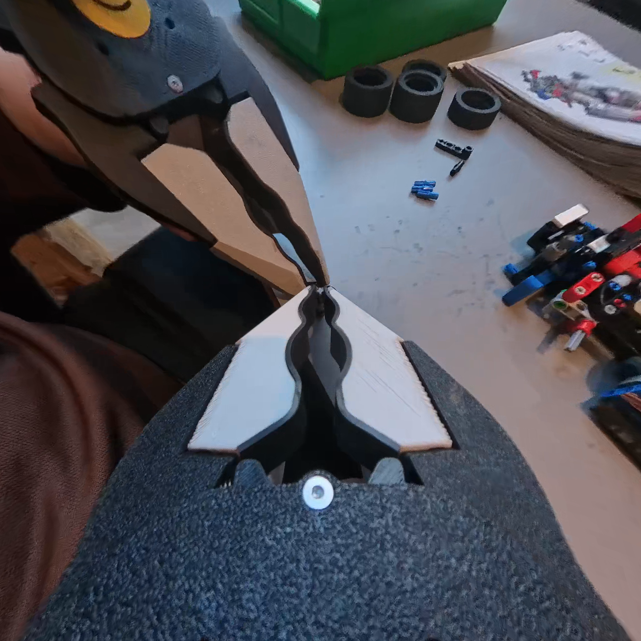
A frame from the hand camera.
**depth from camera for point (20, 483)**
10.0 centimeters.

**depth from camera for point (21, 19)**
8.5 centimeters.

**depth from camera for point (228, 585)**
4.1 centimeters.

